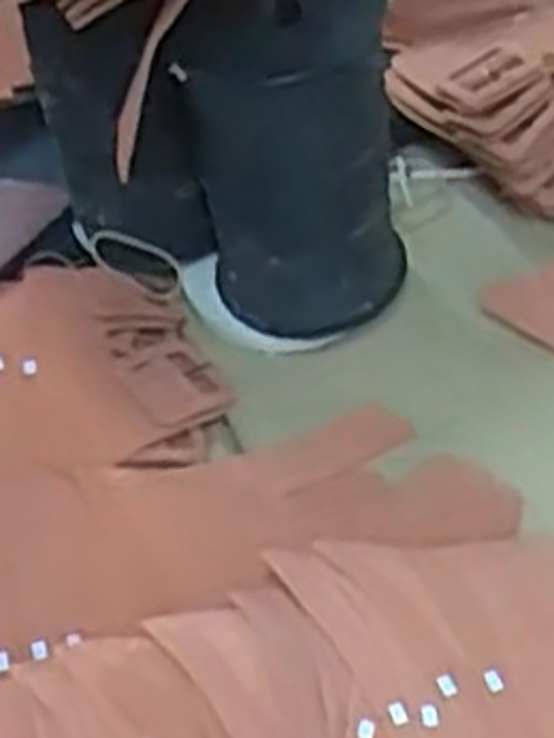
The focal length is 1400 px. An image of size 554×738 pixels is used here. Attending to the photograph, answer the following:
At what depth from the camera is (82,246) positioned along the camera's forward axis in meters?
0.748

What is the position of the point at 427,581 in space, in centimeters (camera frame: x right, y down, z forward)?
(6.1, 8.6, 57.4)

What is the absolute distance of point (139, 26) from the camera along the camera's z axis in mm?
605

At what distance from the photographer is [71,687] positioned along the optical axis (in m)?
0.550

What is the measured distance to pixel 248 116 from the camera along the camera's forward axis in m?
0.602

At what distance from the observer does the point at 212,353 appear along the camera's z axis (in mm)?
717

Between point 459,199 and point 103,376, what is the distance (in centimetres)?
23.0

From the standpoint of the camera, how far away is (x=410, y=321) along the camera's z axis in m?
0.717

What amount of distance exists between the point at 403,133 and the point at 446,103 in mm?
55

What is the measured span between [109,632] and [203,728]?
2.85 inches

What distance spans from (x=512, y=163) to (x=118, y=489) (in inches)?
10.11

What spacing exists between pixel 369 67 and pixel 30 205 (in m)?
0.248

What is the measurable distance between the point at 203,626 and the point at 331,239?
0.199m

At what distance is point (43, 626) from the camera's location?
59.1 centimetres

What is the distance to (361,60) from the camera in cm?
57.3

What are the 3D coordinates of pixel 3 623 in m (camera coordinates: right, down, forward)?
(-0.116, 0.108, 0.599)

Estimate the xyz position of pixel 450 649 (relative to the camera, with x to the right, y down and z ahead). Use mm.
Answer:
(67, 108, 545)

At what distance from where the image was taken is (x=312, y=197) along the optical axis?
64.2 cm
